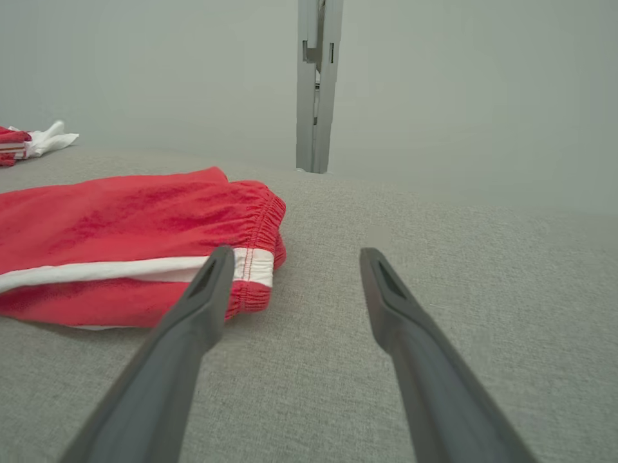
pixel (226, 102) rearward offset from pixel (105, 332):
492 mm
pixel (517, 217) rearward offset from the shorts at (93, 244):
139 mm
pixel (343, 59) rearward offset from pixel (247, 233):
408 mm
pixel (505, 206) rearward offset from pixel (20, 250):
154 mm
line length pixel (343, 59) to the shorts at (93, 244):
564 mm
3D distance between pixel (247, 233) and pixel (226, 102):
587 mm
